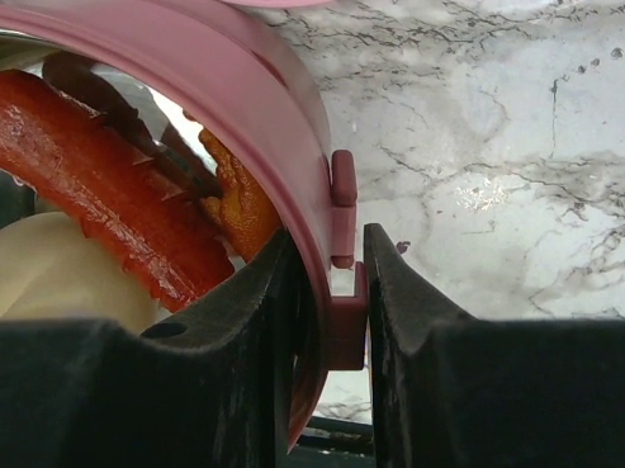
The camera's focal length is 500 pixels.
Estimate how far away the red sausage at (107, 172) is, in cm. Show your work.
Real size: about 2.5 cm
Endpoints: (72, 216), (131, 144)
Apparent size = sqrt((131 - 72)^2 + (216 - 144)^2) = 93 px
Depth = focal length * real size / apparent size = 500 * 2.5 / 93 = 13.4 cm
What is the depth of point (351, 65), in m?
0.255
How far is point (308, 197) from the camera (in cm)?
12.2
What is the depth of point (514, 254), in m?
0.297
